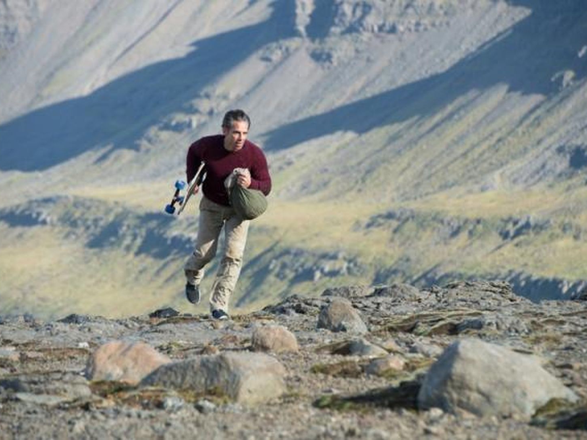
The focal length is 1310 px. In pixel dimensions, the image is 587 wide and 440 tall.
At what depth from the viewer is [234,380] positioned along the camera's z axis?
15.9 m

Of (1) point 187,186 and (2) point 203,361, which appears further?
(1) point 187,186

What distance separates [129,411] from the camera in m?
15.5

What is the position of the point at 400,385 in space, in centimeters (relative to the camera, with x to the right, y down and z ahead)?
(132, 205, 1620)

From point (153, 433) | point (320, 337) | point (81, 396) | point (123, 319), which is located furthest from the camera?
point (123, 319)

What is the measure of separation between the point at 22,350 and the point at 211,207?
179 inches

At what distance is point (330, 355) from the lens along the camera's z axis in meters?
19.8

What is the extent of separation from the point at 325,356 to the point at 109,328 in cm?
949

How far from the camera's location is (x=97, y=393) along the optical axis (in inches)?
676

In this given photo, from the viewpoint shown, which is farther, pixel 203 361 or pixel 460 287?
pixel 460 287

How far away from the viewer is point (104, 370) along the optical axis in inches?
712

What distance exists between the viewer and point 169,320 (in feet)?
94.1

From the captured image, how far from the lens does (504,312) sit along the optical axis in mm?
25529

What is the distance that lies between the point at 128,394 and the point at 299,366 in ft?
9.96

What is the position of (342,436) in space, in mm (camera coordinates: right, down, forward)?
(512, 2253, 13670)

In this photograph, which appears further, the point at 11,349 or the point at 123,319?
the point at 123,319

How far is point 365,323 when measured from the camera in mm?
25385

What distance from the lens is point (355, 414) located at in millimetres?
14872

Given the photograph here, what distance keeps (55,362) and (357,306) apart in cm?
878

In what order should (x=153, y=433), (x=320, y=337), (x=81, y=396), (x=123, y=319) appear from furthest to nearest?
(x=123, y=319) → (x=320, y=337) → (x=81, y=396) → (x=153, y=433)

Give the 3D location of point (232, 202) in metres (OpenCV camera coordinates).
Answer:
(-1.14, -0.33, 24.58)

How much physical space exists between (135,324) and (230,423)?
1440cm

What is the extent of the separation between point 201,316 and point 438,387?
1435 cm
